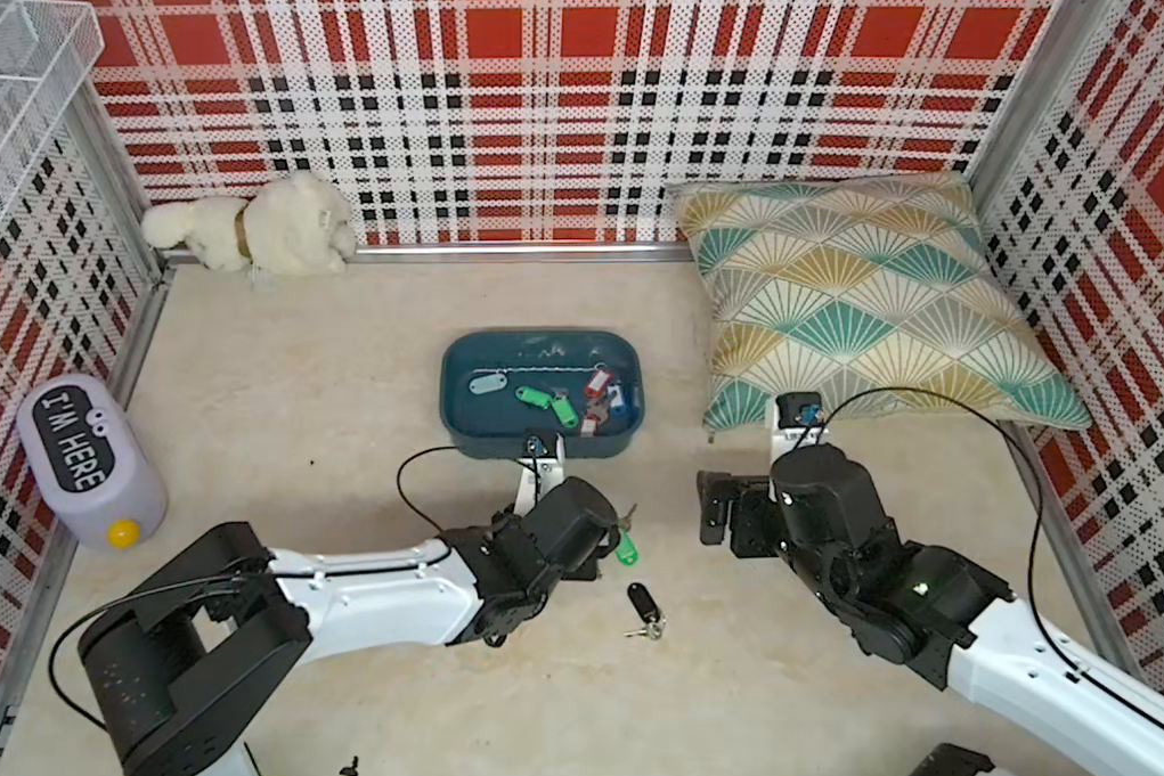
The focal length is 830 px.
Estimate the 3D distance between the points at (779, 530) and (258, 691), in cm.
43.3
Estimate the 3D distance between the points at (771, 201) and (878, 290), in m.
0.191
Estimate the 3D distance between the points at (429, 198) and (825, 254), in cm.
56.2
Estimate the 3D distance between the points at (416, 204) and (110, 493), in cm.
58.3
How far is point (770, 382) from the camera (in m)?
0.944
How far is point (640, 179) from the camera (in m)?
1.216
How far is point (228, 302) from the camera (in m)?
1.195
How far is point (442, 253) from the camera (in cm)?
132.7
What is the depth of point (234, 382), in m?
1.093
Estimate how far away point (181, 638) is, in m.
0.489
